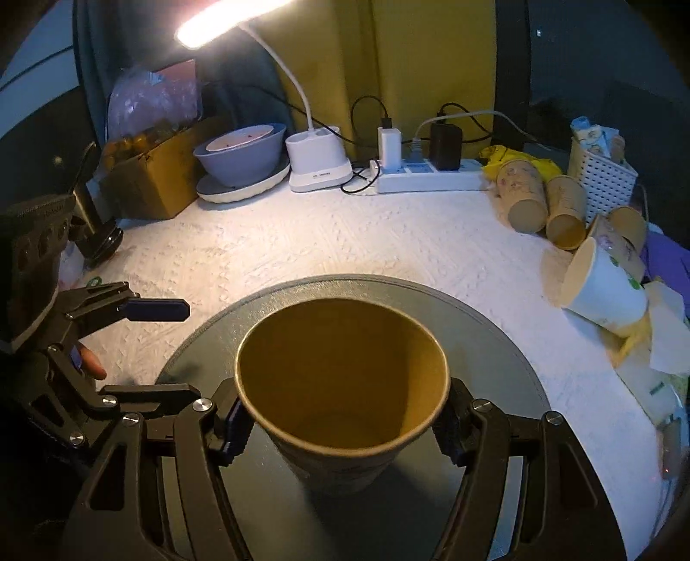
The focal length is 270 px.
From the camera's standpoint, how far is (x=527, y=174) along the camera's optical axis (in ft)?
0.829

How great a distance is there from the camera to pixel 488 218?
0.974 ft

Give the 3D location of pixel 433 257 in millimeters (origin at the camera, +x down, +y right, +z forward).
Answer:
(-26, 93, 258)

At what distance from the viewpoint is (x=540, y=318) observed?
0.186 m

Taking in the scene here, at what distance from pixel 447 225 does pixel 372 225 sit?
91 mm

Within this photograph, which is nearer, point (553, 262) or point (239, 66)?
point (553, 262)

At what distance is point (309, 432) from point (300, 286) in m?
0.140

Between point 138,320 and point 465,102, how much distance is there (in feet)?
1.550

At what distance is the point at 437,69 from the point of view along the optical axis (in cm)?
26.7

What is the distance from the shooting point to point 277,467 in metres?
0.135

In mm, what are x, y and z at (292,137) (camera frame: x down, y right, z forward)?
(-242, -81, 390)

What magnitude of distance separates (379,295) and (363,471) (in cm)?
16.5

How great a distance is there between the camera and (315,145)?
0.379 m

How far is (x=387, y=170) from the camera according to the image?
1.152 ft

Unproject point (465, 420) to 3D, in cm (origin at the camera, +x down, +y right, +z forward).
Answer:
(4.6, 4.1, 7.2)

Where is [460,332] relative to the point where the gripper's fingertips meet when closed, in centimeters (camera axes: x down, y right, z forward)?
(0.3, 9.2, 6.0)

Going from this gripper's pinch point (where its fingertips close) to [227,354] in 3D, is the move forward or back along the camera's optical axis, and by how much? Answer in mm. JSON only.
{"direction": "forward", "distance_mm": 71}

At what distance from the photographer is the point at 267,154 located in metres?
0.369

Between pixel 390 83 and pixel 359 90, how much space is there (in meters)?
0.054

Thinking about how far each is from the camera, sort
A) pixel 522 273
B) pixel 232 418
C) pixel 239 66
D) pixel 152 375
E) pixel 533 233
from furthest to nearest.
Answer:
pixel 239 66, pixel 533 233, pixel 522 273, pixel 152 375, pixel 232 418

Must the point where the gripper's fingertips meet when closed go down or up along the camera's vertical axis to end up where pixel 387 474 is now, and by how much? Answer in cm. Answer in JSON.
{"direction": "down", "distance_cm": 7.8}

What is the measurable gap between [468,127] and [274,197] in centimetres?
32.7

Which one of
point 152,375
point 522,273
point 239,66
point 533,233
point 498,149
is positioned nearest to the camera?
point 152,375

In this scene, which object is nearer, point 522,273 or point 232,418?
point 232,418

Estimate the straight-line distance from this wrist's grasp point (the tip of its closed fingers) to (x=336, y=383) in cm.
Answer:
1.7

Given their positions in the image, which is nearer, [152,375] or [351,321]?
[351,321]

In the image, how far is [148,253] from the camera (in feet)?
1.068
